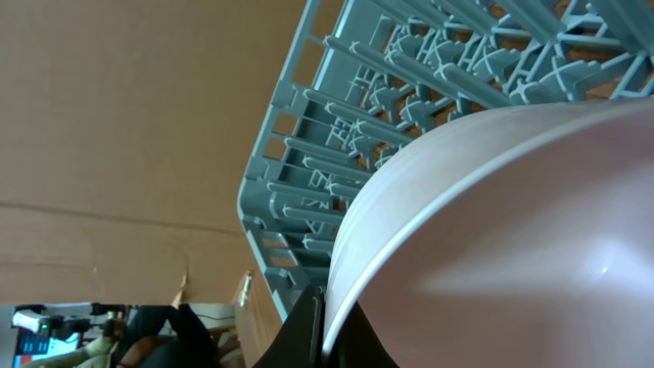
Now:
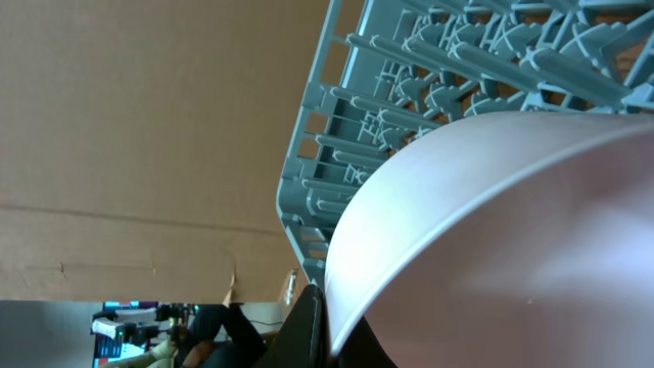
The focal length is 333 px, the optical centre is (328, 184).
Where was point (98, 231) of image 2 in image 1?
[28, 225]
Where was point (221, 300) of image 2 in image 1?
[169, 301]
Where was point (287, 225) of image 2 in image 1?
[248, 228]
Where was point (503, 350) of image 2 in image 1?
out of view
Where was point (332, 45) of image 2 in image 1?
[307, 44]
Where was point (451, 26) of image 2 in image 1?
[430, 39]
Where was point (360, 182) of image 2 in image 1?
[327, 187]
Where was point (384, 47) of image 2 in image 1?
[365, 55]
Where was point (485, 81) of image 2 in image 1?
[461, 100]
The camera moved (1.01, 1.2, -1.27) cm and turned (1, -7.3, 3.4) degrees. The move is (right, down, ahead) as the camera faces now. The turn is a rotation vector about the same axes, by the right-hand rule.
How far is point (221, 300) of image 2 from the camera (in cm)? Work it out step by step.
In image 1: (169, 301)
Lens distortion: small
With the camera's turn undone = (169, 301) rotated by (-1, 7.3, -3.4) degrees = (224, 309)
Shift in y = 309 − 300 = 9 px, too small to triangulate
Depth by eye ≈ 56.8 cm
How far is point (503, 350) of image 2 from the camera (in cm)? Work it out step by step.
In image 1: out of view, so can't triangulate
Depth by eye ≈ 14.0 cm
